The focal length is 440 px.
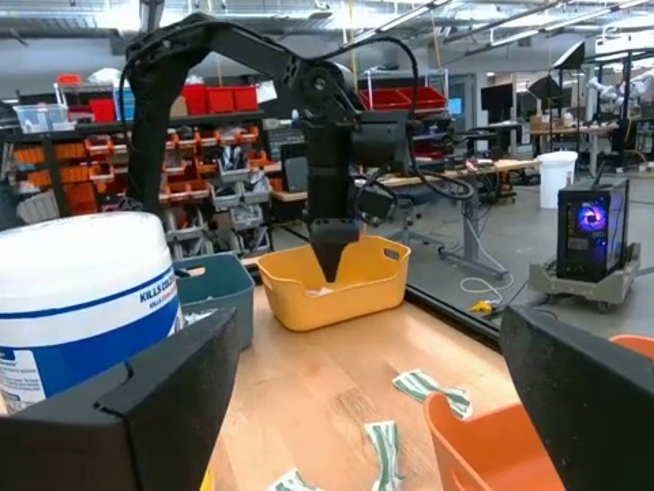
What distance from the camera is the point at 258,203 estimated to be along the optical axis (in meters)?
2.343

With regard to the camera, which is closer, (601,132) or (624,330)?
(624,330)

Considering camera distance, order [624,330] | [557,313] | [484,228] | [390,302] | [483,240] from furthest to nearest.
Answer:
1. [484,228]
2. [483,240]
3. [557,313]
4. [624,330]
5. [390,302]

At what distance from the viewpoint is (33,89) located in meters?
4.570

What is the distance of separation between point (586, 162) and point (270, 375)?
548.3cm

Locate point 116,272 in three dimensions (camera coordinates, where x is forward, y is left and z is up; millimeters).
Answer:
(223, 107, -14)

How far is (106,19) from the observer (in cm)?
413.6

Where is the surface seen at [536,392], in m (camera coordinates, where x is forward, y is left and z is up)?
(0.090, -0.043, -0.030)

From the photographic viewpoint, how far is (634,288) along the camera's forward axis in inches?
98.53

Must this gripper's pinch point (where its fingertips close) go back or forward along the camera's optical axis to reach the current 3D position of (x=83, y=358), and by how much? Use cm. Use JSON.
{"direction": "forward", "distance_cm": 11.4}

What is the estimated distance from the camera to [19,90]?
453.6 centimetres

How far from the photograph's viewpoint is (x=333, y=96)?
517 millimetres

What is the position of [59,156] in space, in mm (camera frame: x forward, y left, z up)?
(2042, 1249, 416)

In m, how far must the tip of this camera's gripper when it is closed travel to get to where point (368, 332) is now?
0.462

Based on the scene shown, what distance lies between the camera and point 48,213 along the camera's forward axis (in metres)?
2.166

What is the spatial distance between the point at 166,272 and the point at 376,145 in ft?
1.108

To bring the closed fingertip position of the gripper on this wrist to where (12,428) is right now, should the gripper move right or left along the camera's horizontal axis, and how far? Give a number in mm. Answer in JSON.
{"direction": "left", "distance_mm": 39}

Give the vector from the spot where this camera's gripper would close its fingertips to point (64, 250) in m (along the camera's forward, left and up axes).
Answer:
(0.105, 0.139, 0.017)

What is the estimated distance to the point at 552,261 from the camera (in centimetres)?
254.0

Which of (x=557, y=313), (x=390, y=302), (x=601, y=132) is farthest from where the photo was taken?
(x=601, y=132)

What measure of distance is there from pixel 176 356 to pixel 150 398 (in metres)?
0.013

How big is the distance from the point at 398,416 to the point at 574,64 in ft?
18.234

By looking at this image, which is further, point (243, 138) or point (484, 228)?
point (484, 228)

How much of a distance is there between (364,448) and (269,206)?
211.8 cm

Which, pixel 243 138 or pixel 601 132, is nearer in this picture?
pixel 243 138

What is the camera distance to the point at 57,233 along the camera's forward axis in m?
0.227

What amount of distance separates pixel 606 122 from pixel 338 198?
5.428 m
